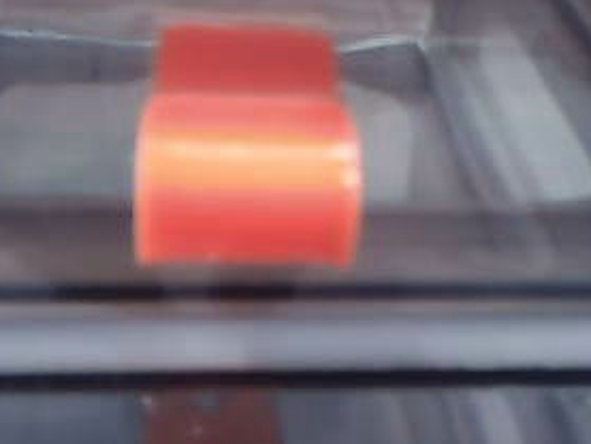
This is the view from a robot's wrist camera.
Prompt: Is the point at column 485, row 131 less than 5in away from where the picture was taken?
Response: Yes.

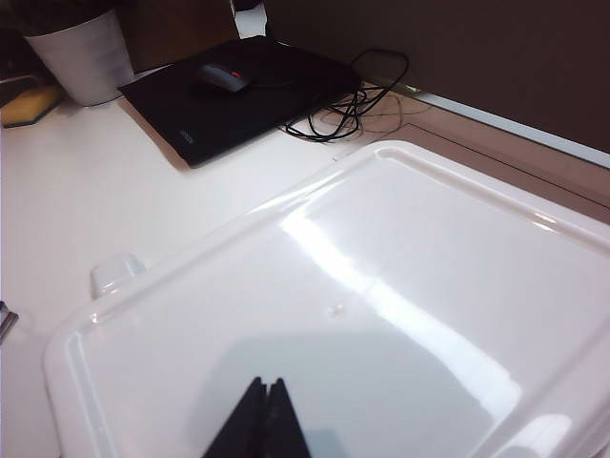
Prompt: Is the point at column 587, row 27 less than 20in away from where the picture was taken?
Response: Yes.

